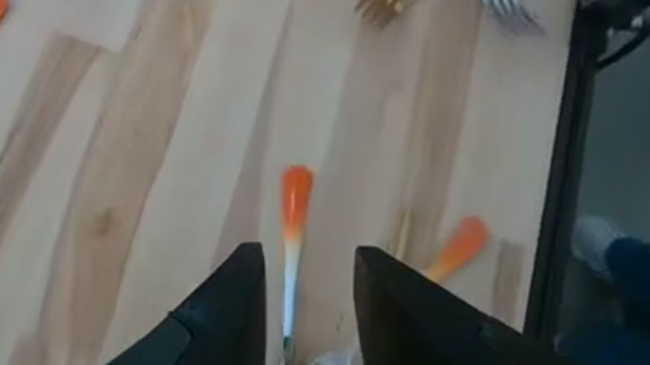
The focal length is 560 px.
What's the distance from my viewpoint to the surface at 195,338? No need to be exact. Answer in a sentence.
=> Measured from the camera, the surface at 195,338 is 67 millimetres away.
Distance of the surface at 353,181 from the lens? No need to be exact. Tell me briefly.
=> The depth at the surface at 353,181 is 341 millimetres.
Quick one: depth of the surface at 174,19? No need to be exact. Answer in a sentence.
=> From the viewpoint of this photo, the surface at 174,19 is 331 millimetres away.
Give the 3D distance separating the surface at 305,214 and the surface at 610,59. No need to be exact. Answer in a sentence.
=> The surface at 305,214 and the surface at 610,59 sit about 256 millimetres from each other.
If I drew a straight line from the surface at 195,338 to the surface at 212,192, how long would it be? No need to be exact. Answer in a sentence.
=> The segment joining the surface at 195,338 and the surface at 212,192 has a length of 258 millimetres.
